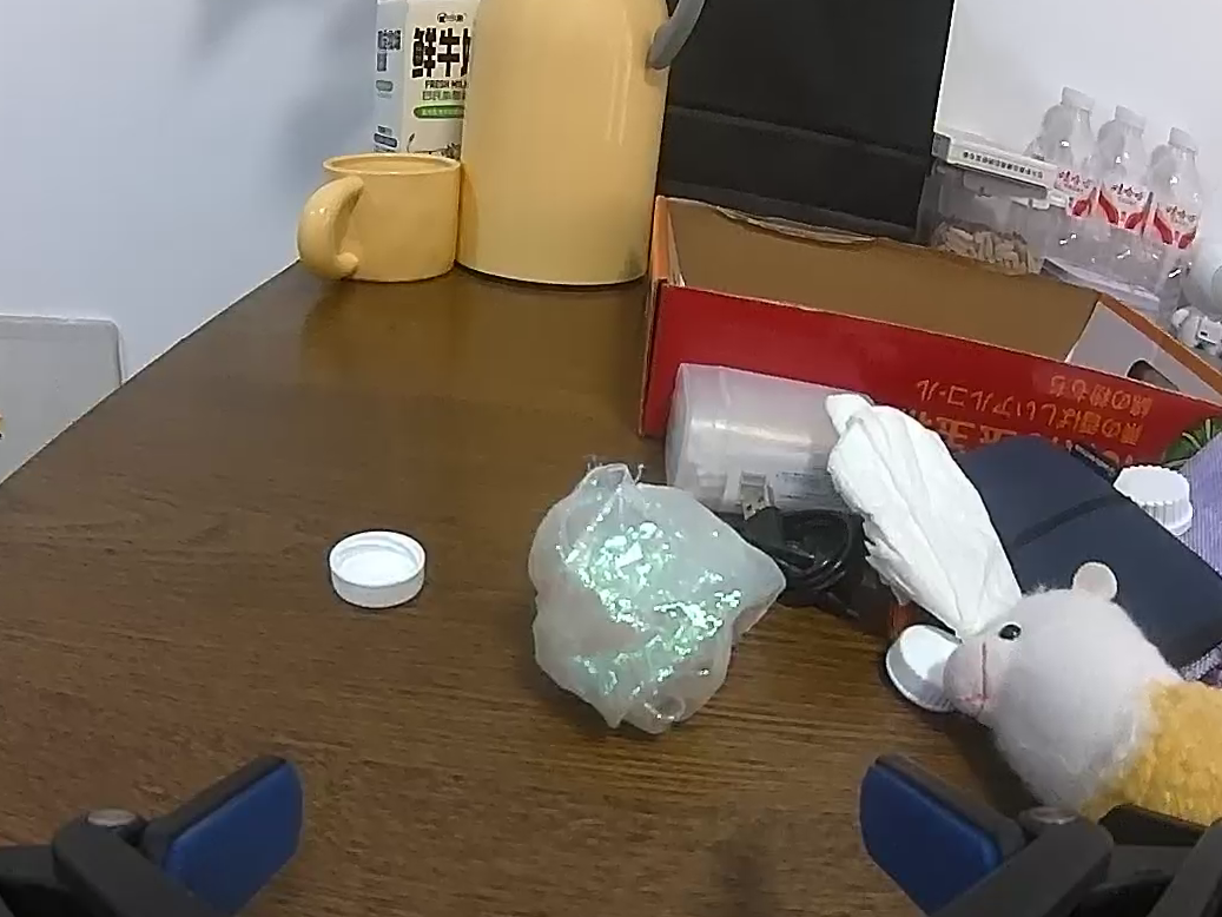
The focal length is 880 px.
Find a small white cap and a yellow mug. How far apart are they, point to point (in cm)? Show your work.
Small white cap: pixel (375, 571), depth ≈ 26.4 cm
Yellow mug: pixel (382, 219), depth ≈ 53.1 cm
Gap across the image ≈ 22.8 cm
Depth gap = 53.1 - 26.4 = 26.7 cm
Distance = sqrt(gap across the image^2 + depth gap^2) = sqrt(22.8^2 + 26.7^2) = 35.1 cm
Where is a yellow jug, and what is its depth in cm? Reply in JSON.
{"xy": [578, 38], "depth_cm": 48.8}
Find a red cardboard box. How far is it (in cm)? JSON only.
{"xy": [984, 353], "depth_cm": 34.2}
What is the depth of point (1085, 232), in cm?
68.7
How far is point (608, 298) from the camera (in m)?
0.56
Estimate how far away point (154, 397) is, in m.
0.38
